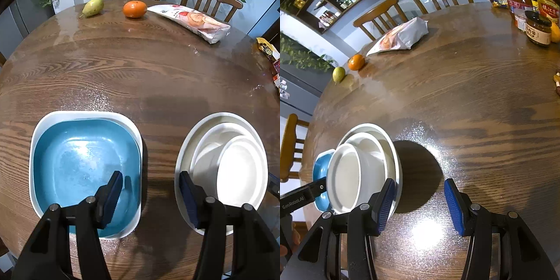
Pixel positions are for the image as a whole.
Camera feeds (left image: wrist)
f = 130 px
real distance the spot at pixel <106, 135> to the spot at pixel <66, 89>: 11.4 cm
greater camera distance (the spot at pixel <114, 168>, the spot at pixel <118, 86>): the spot at pixel <118, 86>
the spot at pixel <203, 62> camera distance: 21.0 cm
depth at the spot at pixel <194, 189>: 8.2 cm
the spot at pixel <106, 135> distance from viewpoint: 14.9 cm
